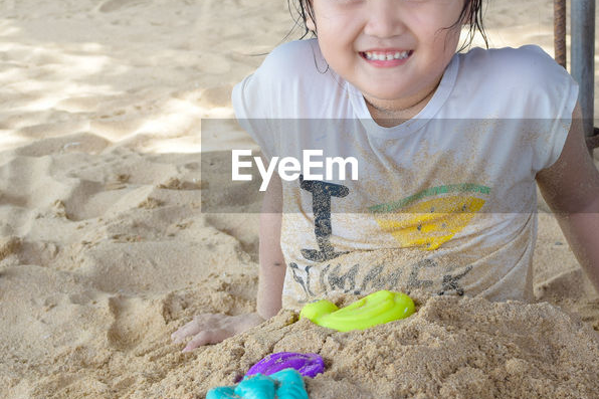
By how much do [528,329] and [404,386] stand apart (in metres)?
0.30

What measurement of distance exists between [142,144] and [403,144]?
1844mm

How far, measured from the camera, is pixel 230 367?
145cm

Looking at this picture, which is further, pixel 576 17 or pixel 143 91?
pixel 143 91

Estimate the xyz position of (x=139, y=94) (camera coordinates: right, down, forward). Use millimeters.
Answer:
(-637, -421, 3887)

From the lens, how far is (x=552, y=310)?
5.04ft

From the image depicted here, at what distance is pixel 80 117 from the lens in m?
3.66

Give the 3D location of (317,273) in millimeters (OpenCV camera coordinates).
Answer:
(35, 139, 1801)

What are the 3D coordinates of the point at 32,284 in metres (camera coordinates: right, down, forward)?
(-0.64, 0.20, 2.38)

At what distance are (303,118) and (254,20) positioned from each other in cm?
321

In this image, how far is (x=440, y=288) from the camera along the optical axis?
173 centimetres

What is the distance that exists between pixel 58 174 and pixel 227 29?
185 cm

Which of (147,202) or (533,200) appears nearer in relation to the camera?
(533,200)

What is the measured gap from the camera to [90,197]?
2.94m

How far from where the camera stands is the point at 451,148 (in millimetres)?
1674

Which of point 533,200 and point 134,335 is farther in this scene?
point 134,335

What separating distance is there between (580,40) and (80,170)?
1.61 meters

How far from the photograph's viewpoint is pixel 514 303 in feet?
5.05

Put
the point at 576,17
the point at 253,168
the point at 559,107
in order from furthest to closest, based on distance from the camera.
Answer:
the point at 253,168 > the point at 576,17 > the point at 559,107

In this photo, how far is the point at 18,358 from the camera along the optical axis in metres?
2.13

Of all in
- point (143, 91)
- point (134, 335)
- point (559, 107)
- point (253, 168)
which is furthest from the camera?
point (143, 91)

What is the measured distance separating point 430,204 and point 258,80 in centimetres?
39

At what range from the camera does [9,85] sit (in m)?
4.05
